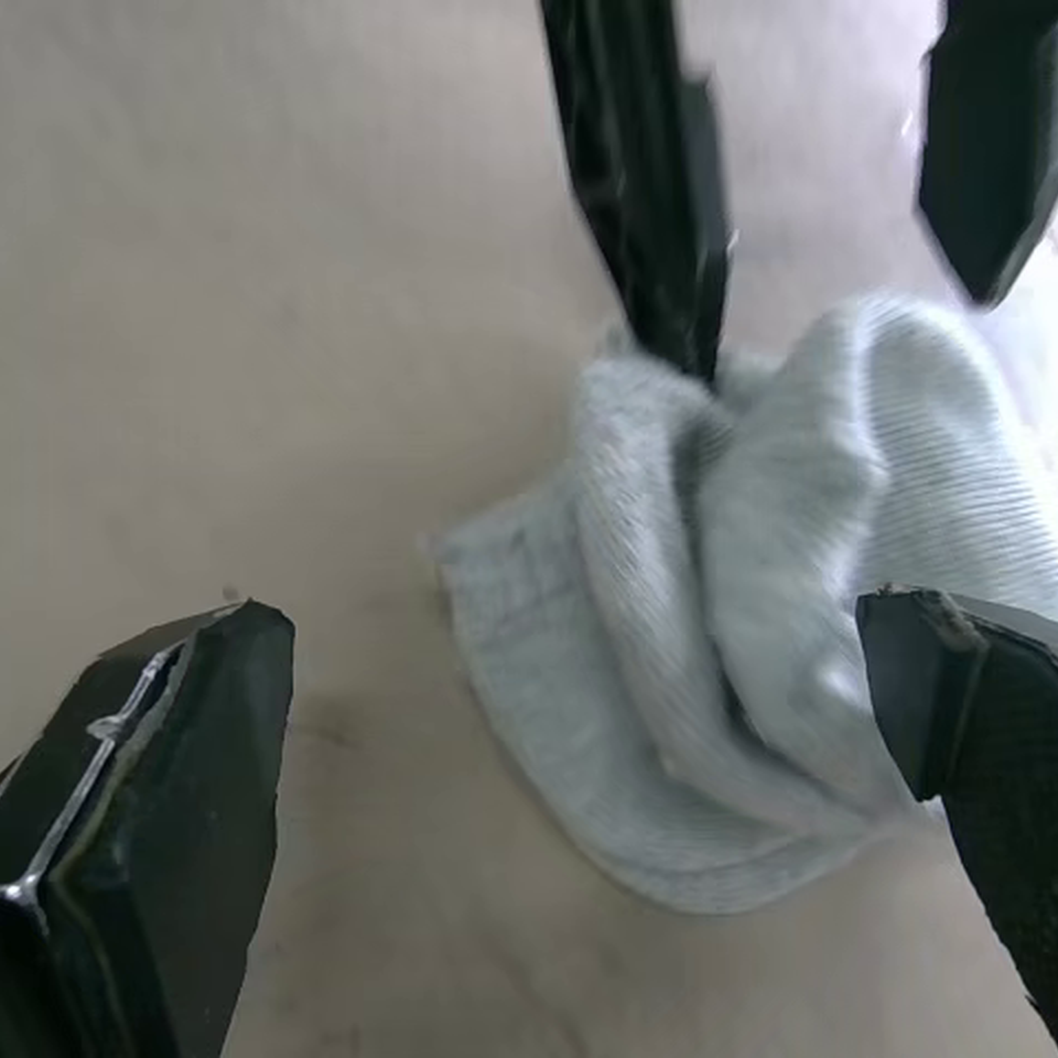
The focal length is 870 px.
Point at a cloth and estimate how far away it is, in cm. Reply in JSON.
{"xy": [653, 622], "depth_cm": 11.2}
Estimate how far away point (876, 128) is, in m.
0.20
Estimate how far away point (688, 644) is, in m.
0.11
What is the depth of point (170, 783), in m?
0.06
